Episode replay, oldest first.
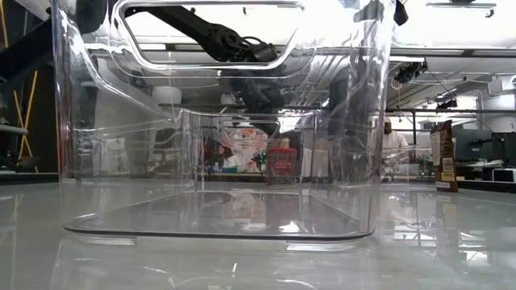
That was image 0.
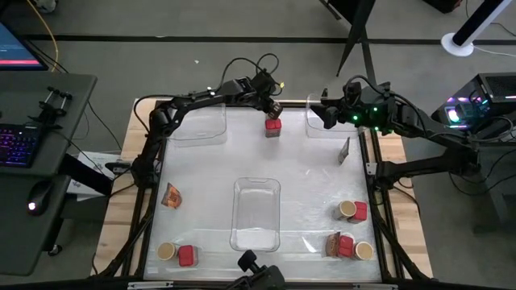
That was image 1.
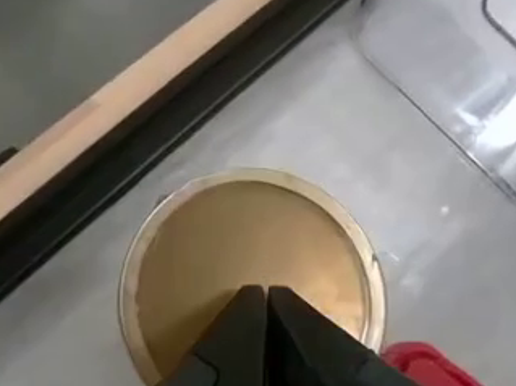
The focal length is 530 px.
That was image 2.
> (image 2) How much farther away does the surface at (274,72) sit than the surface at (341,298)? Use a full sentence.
The surface at (274,72) is more remote from the camera than the surface at (341,298) by 13.5 cm.
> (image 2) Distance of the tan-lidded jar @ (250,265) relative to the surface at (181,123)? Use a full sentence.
A straight line from the surface at (181,123) to the tan-lidded jar @ (250,265) would be 12.4 cm long.
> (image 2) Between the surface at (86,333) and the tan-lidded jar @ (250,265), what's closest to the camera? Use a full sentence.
Looking at the surface at (86,333) and the tan-lidded jar @ (250,265), the camera sits closer to the tan-lidded jar @ (250,265).
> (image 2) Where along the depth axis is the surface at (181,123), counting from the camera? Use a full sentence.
The scene depth at the surface at (181,123) is 21.9 cm.
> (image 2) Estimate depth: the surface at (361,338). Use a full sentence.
The surface at (361,338) appears at a camera distance of 10.6 cm.
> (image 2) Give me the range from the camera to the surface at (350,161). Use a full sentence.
Along the camera's viewing axis, the surface at (350,161) is 23.8 cm out.
